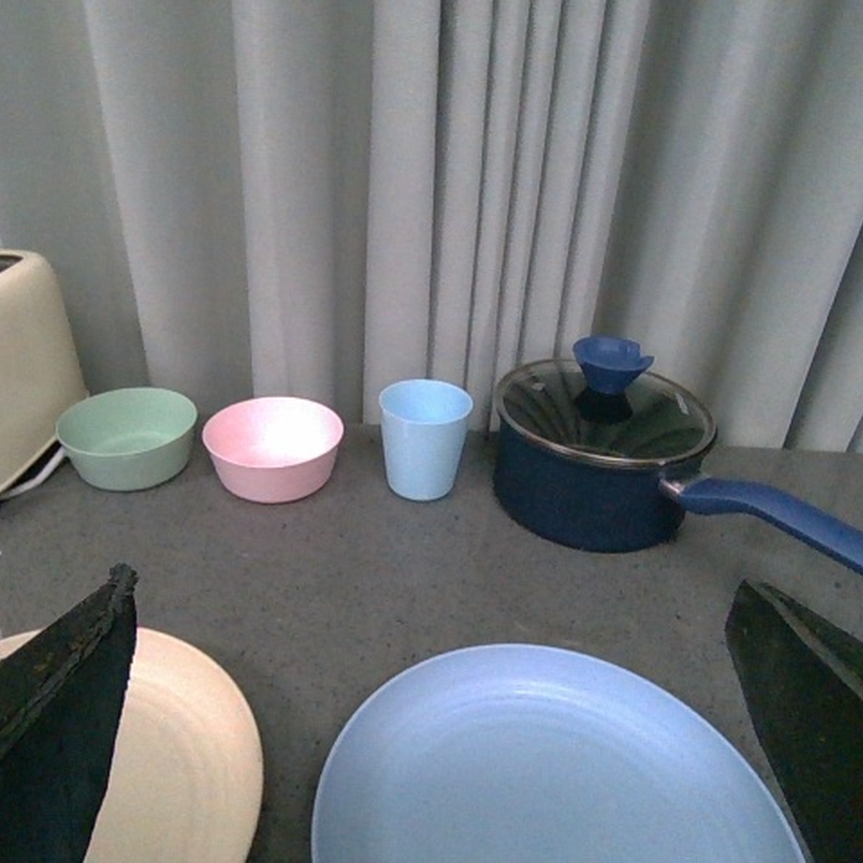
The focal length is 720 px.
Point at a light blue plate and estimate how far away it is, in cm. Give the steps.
Position in the image: (500, 754)
Edges: (331, 754), (738, 754)
Size in the image = 738 - 331 = 407 px
Actual size: about 21.2 cm
Distance from the camera = focal length * actual size / size in the image = 720 * 21.2 / 407 = 37.5 cm
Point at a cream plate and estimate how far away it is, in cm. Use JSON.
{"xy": [184, 791], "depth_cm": 35.6}
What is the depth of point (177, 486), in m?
0.604
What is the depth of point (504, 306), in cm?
62.8
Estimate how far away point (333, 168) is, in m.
0.600
